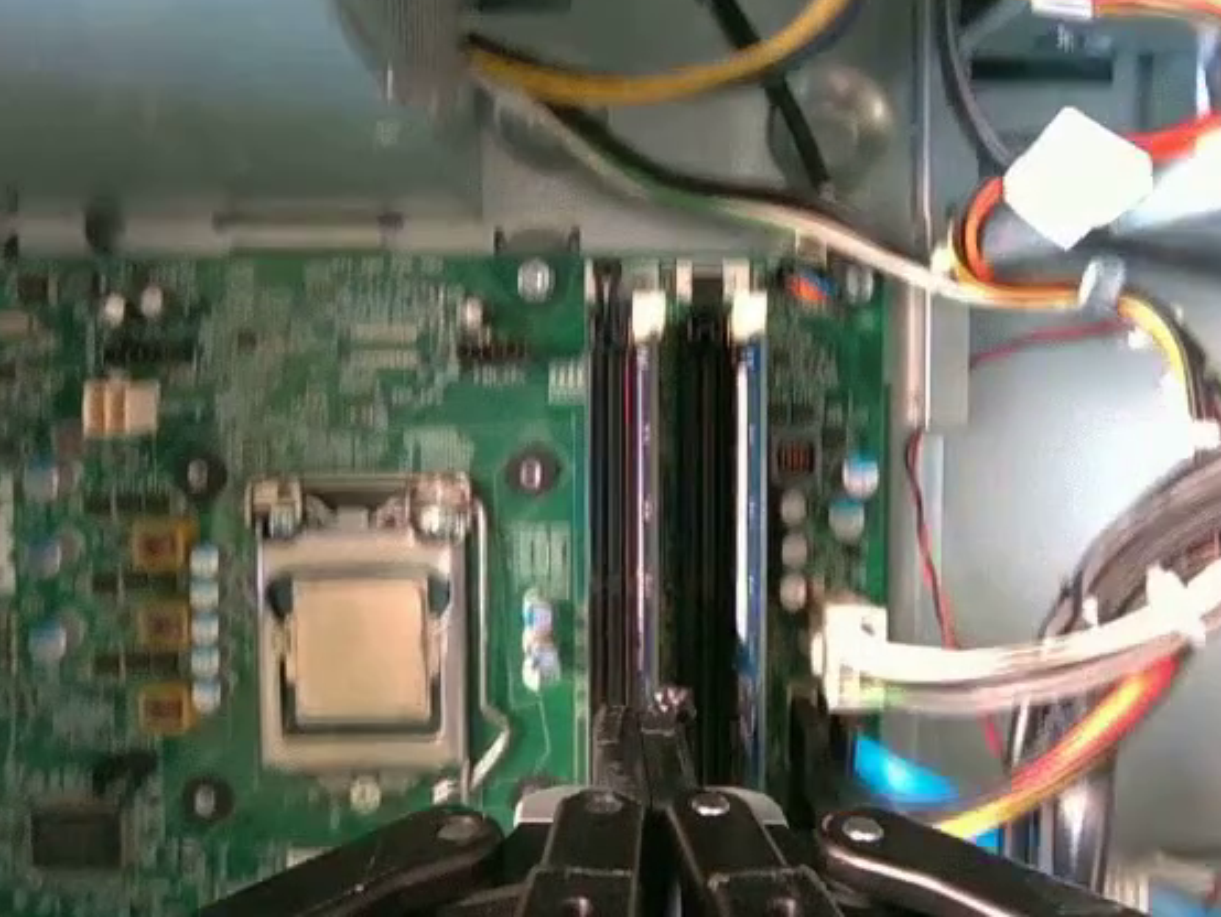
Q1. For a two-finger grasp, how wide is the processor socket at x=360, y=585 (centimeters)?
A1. 4.5 centimetres

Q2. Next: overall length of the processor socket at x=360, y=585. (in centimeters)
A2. 6.5 centimetres

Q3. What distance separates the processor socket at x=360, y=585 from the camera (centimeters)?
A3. 19.3 centimetres

